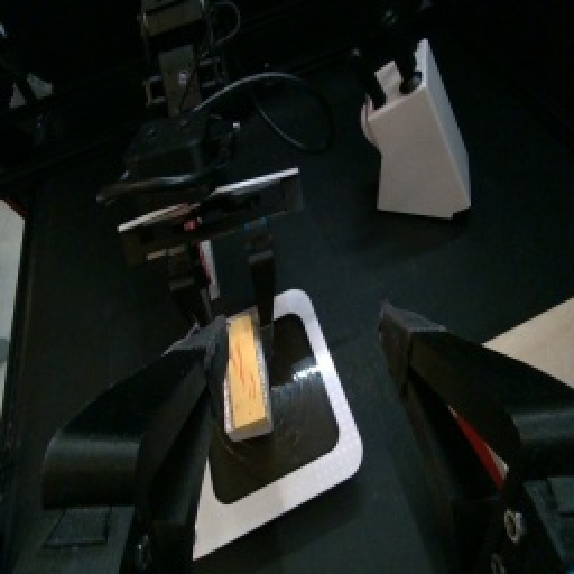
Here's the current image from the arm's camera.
Along the camera's viewing axis, the sushi at (241, 371) is 0.318 meters out.
In this image, the depth of point (241, 265) is roughly 0.453 meters.
The camera depth at point (180, 261) is 0.306 meters.
In this photo, of point (218, 258) and point (234, 411), the more distant one is point (218, 258).
